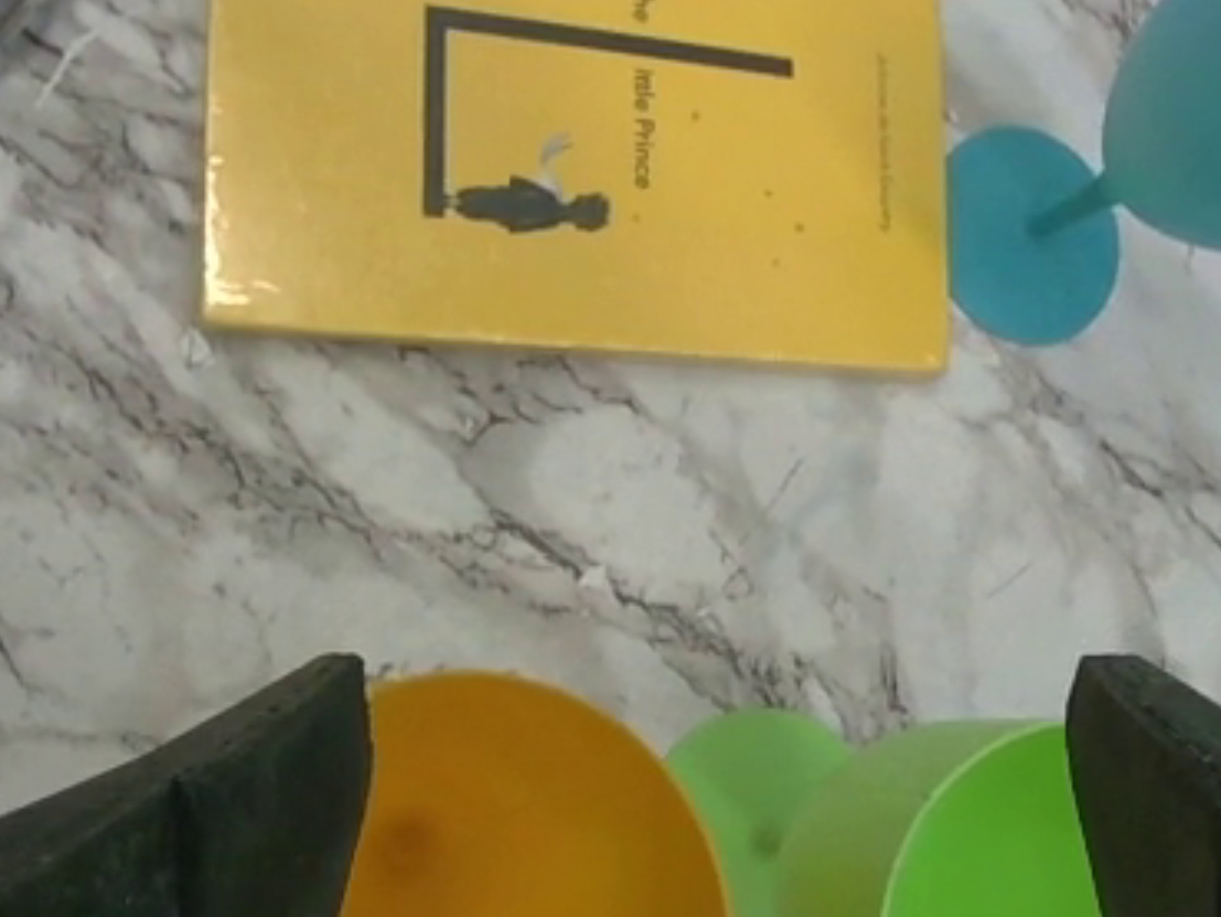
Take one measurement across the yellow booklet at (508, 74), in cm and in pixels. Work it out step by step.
Physical size ≈ 21.4 cm
Endpoints: (210, 56), (940, 101)
Size in pixels = √((940 - 210)² + (101 - 56)²) = 731 px
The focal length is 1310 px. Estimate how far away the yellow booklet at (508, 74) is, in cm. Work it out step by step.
Distance from the camera = focal length · physical size / size in pixels = 1310 · 21.4 / 731 = 38.4 cm
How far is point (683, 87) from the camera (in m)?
0.382
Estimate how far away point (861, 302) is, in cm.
39.9
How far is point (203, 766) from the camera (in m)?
0.106
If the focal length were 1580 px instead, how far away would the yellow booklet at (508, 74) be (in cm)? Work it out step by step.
Distance from the camera = focal length · physical size / size in pixels = 1580 · 21.4 / 731 = 46.3 cm
